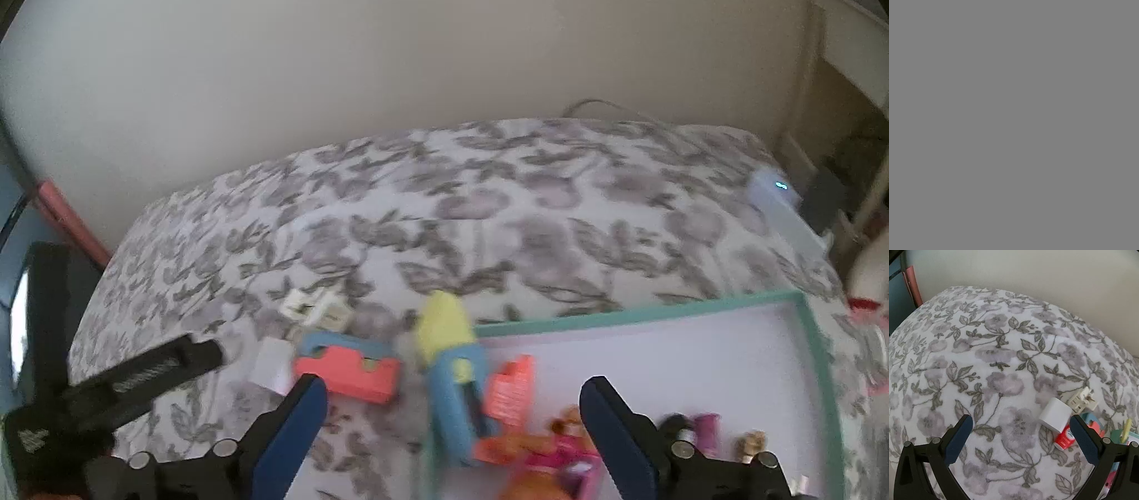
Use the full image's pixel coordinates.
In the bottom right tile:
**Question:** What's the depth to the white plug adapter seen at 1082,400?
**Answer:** 152 mm

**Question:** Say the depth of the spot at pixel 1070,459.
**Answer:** 145 mm

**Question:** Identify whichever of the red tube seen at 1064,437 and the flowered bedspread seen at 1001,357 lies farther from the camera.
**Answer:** The flowered bedspread

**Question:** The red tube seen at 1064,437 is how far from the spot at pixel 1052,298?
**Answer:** 425 mm

